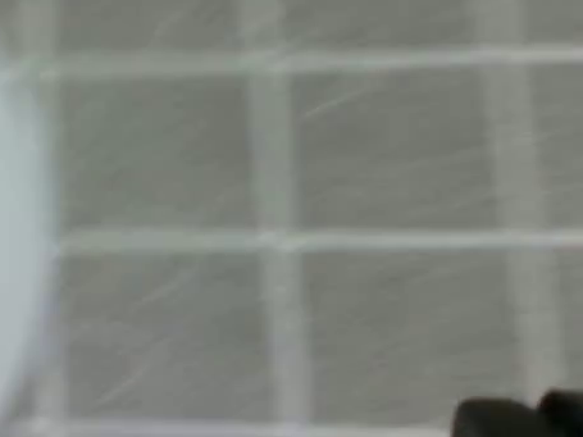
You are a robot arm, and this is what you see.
<question>does the surface at (122, 80) exceed 10 cm in distance from the camera</question>
<answer>Yes.</answer>
<question>Next, the distance between the surface at (565, 168) and the surface at (244, 121). Answer in cm. Digits only.</question>
<answer>6.4</answer>
<question>Please tell me the depth of the surface at (515, 276) as seen from the camera. Answer in cm. Digits only.</question>
<answer>23.9</answer>
<question>Can you measure the surface at (515, 276) to the surface at (578, 242)? Answer in cm. Digits only.</question>
<answer>1.4</answer>
<question>Estimate the camera's range to the surface at (244, 121). Answer in cm. Digits only.</question>
<answer>24.0</answer>
<question>Looking at this photo, what's the depth of the surface at (253, 217)? Answer in cm. Digits only.</question>
<answer>23.6</answer>
<question>Tell me how far into the scene the surface at (578, 242) sits, measured from the camera. Answer in cm. Digits only.</question>
<answer>24.2</answer>
<question>Estimate the distance between the camera and the surface at (565, 168). Answer in cm. Digits only.</question>
<answer>24.5</answer>
